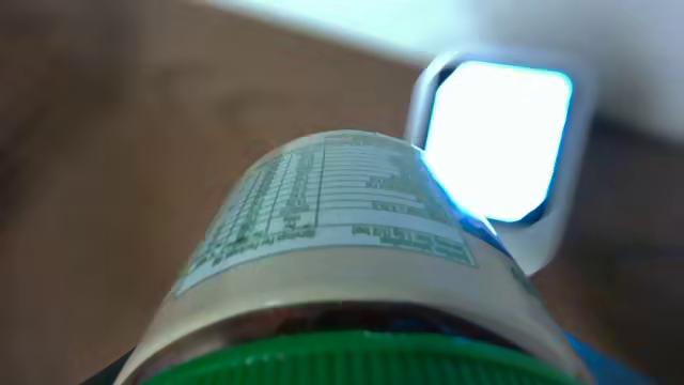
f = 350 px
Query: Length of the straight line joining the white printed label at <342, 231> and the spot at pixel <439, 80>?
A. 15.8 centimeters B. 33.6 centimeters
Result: A. 15.8 centimeters
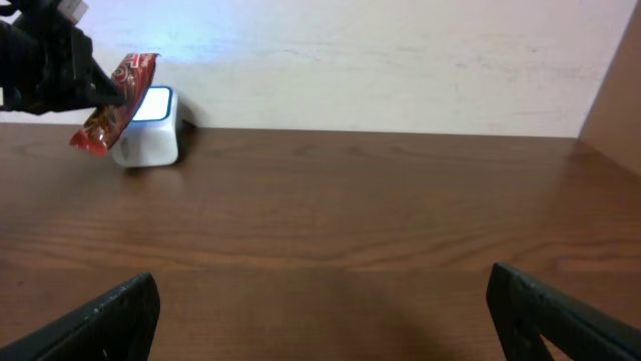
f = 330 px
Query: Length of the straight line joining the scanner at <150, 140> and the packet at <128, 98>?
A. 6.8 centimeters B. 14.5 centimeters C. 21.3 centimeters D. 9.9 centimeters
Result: A. 6.8 centimeters
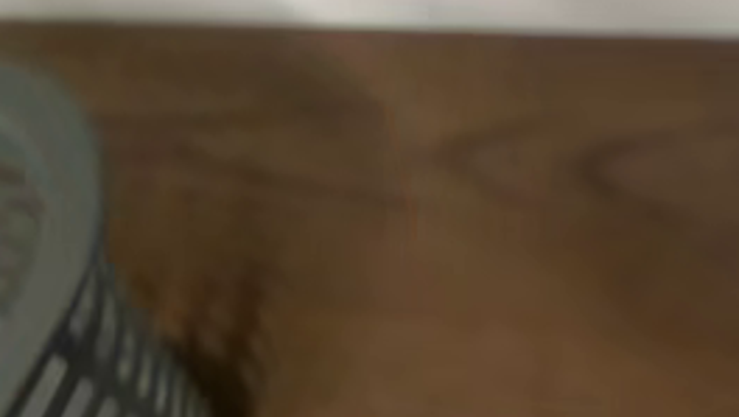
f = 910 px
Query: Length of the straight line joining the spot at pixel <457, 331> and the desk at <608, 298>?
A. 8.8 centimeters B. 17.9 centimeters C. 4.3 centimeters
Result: A. 8.8 centimeters
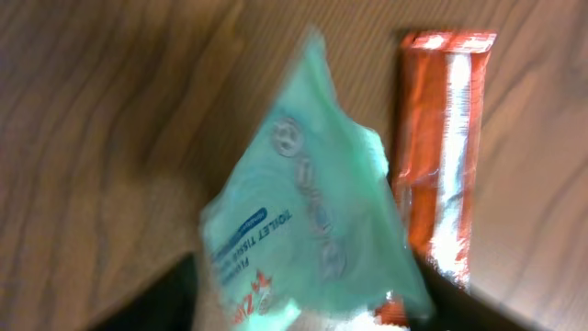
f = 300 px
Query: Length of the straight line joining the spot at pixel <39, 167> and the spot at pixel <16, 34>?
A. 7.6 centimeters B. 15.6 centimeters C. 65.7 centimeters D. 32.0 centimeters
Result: A. 7.6 centimeters
